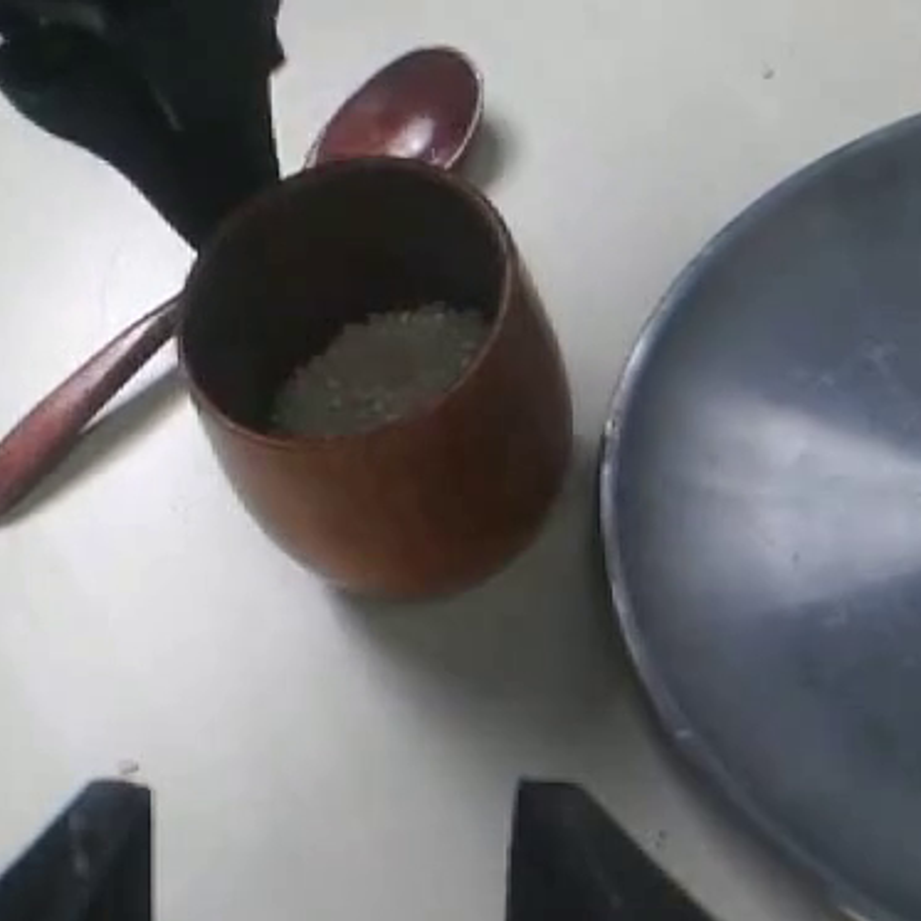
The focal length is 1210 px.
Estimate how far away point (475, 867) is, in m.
0.251
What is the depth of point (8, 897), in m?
0.091
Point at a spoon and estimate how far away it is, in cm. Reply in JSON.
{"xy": [420, 109], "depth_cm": 33.5}
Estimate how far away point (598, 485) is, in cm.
26.5
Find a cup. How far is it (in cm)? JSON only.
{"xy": [420, 504], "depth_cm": 22.0}
